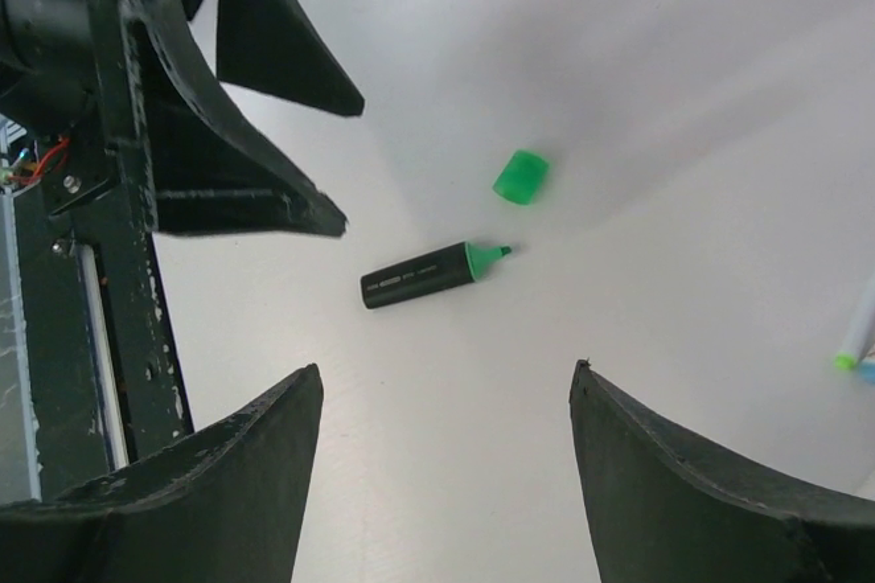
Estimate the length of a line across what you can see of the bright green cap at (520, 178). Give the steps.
Physical span ≈ 3.4 cm
Edges: (508, 200), (535, 155)
Span in pixels = √((535 − 508)² + (200 − 155)²) = 52 px
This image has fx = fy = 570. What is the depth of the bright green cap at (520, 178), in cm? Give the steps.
Depth = focal length × physical span ÷ span in pixels = 570 × 3.4 ÷ 52 = 37.3 cm
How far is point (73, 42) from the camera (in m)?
0.209
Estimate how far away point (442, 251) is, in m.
0.359
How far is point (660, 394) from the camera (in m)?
0.311
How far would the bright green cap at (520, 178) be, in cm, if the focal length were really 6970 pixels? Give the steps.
Depth = focal length × physical span ÷ span in pixels = 6970 × 3.4 ÷ 52 = 455.7 cm
